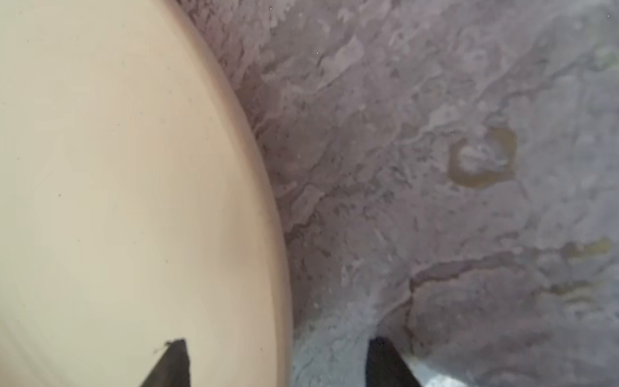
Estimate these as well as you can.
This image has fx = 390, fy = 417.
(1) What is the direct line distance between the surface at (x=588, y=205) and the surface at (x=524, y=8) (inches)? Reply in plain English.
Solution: A straight line from the surface at (x=588, y=205) to the surface at (x=524, y=8) would be 1.5 inches long.
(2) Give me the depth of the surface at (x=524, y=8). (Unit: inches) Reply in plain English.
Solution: The surface at (x=524, y=8) has a depth from the camera of 2.9 inches.
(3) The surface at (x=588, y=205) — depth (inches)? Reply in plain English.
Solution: The image puts the surface at (x=588, y=205) at a depth of 3.1 inches.
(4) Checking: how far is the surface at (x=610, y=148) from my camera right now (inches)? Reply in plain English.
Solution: Relative to the camera, the surface at (x=610, y=148) sits at a depth of 3.0 inches.
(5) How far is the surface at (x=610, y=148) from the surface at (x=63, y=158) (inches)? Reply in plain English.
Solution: Measured in 3D, the distance from the surface at (x=610, y=148) to the surface at (x=63, y=158) is 5.9 inches.
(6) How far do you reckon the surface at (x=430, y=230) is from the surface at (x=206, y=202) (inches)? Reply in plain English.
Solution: distance from the surface at (x=430, y=230) to the surface at (x=206, y=202) is roughly 2.3 inches
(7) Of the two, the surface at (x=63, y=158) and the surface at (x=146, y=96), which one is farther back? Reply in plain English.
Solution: Given the surface at (x=63, y=158) and the surface at (x=146, y=96), the farther one from the lens is the surface at (x=63, y=158).
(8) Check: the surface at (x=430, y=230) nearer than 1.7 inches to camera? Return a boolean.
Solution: false
